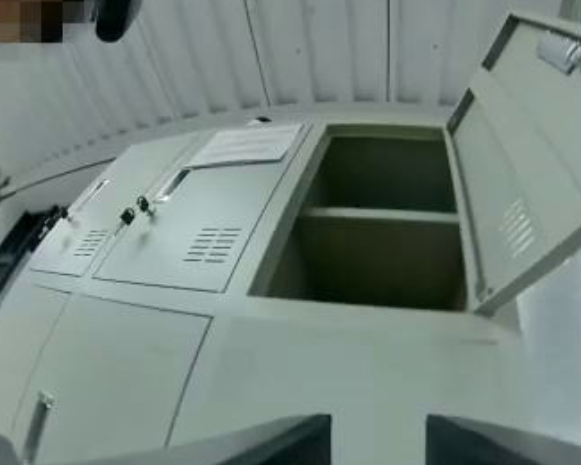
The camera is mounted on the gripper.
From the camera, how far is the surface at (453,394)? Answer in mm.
168 mm
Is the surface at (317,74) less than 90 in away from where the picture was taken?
yes
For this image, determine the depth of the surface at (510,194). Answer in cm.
22.6 cm
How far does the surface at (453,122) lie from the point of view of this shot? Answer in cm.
46.2 cm
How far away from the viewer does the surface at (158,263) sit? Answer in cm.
38.5 cm
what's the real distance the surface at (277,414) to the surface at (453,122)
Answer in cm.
56.9 cm
